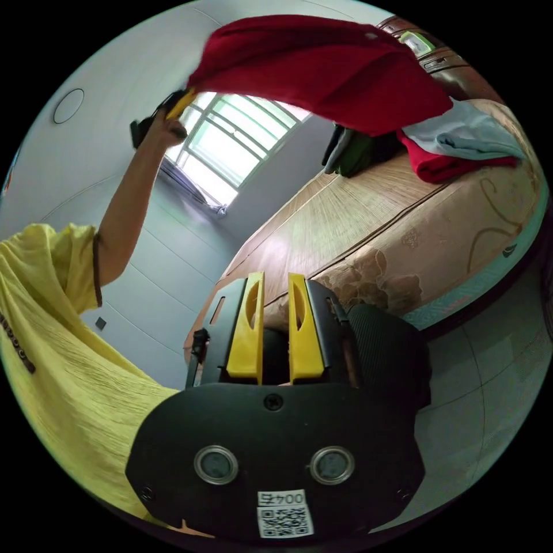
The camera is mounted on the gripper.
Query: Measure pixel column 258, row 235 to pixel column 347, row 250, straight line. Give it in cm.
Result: 152 cm
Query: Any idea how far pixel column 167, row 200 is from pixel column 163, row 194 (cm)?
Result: Straight line: 20 cm.
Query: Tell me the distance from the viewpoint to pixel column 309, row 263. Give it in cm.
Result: Looks like 48 cm.
